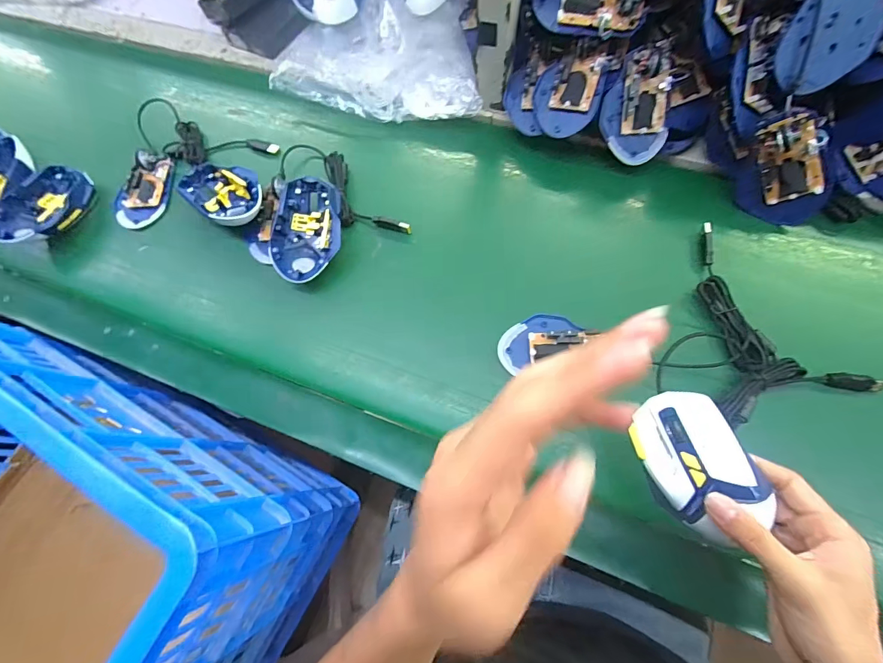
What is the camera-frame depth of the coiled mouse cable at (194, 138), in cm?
52.5
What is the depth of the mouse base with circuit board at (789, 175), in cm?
40.9
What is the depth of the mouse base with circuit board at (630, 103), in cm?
43.0
